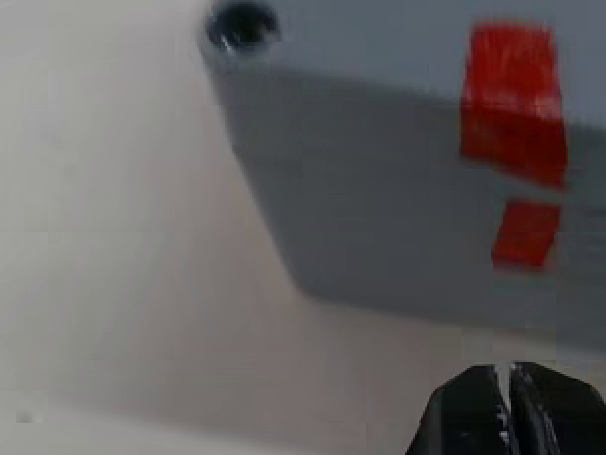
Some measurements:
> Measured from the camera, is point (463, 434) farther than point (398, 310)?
no
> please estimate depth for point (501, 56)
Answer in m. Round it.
0.08
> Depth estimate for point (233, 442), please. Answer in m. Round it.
0.12
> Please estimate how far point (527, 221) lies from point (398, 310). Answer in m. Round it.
0.04
